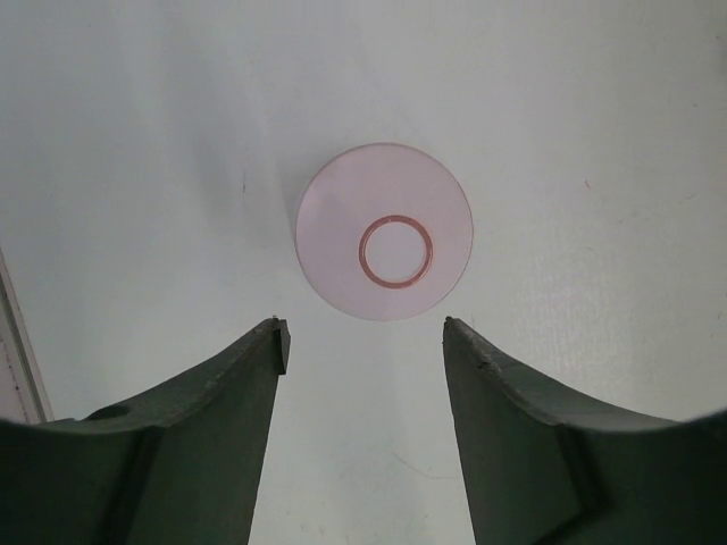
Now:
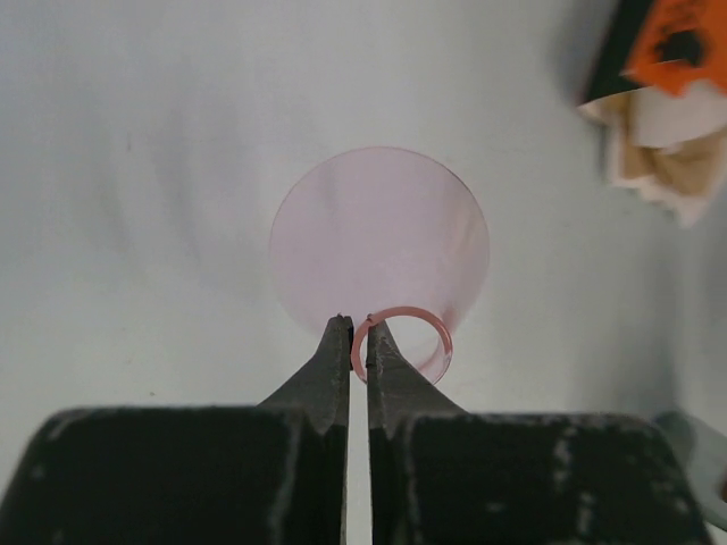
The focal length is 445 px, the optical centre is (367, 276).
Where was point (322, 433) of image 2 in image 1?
on the gripper
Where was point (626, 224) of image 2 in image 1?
out of view
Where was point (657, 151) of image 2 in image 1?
out of view
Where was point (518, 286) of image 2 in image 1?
[675, 331]
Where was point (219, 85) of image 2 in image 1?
[331, 117]
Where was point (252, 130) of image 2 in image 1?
[364, 161]
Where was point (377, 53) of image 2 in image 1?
[505, 65]
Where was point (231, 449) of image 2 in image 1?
on the gripper
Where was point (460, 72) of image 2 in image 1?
[609, 76]
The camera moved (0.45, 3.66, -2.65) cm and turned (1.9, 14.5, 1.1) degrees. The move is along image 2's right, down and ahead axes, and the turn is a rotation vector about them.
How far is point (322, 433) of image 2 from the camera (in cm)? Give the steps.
In image 1: it moves with the camera, so can't triangulate
Estimated depth ≈ 4.2 cm
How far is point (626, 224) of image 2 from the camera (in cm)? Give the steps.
In image 1: out of view, so can't triangulate
Estimated depth ≈ 39.0 cm
